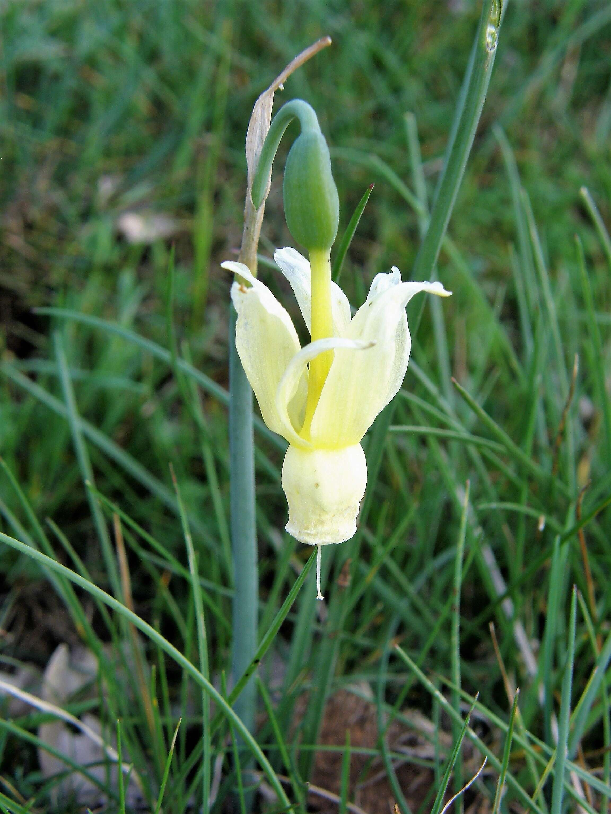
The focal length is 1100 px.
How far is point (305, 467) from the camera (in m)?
0.10
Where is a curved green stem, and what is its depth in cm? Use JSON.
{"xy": [274, 142], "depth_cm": 9.9}
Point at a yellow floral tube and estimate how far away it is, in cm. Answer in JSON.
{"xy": [342, 390], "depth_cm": 9.8}
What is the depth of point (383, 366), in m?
0.10
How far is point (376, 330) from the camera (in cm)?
9.8
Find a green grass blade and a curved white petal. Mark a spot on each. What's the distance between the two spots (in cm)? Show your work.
Green grass blade: at (457, 641), depth ≈ 12.6 cm
Curved white petal: at (266, 345), depth ≈ 10.0 cm
Gap in the image plane ≈ 3.9 cm
Depth gap = 12.6 − 10.0 = 2.6 cm
Distance = √(gap in the image plane² + depth gap²) = √(3.9² + 2.6²) = 4.7 cm
